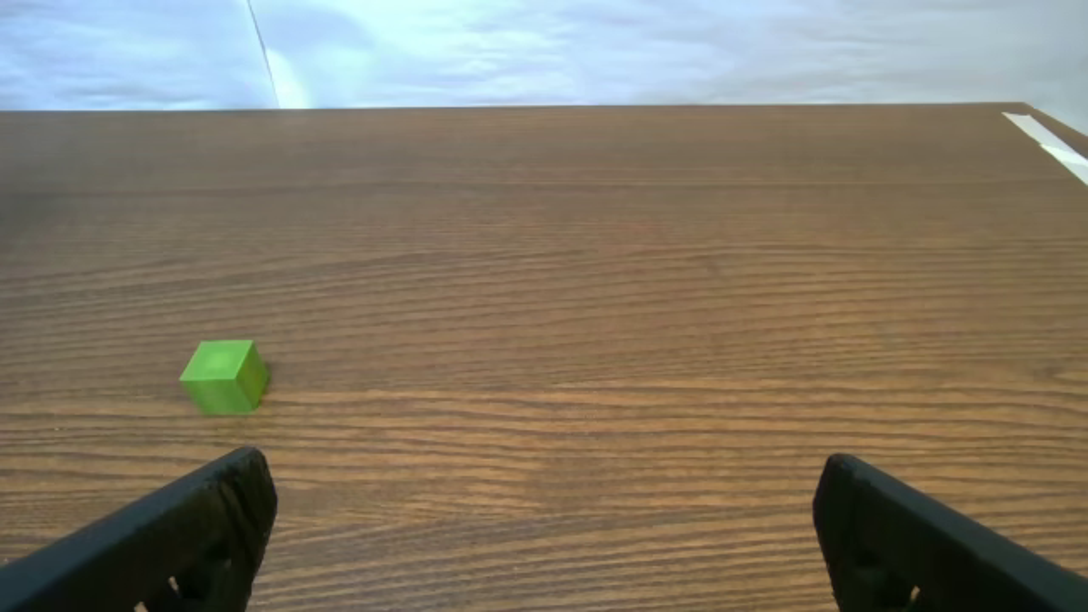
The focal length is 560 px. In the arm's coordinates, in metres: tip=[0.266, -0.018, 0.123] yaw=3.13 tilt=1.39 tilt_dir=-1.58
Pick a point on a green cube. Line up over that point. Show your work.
Green cube: at (225, 376)
Going straight down, the gripper lands: below the picture
Offset right in the picture ≈ -0.154 m
Offset up in the picture ≈ 0.126 m
Picture right, in the arm's axes = (cos(yaw), sin(yaw)) = (cos(3.13), sin(3.13)) = (-1.000, 0.012)
Picture up, in the arm's axes = (-sin(yaw), cos(yaw)) = (-0.012, -1.000)
Move = offset right * picture right + offset up * picture up = -0.154 * (-1.000, 0.012) + 0.126 * (-0.012, -1.000) = (0.152, -0.128) m
New position = tip + move = (0.266, -0.018) + (0.152, -0.128) = (0.418, -0.146) m
Distance to move = sqrt(0.152^2 + (-0.128)^2) = 0.199 m
Already lined up (within 0.02 m)? 0.199 >= 0.02, so no
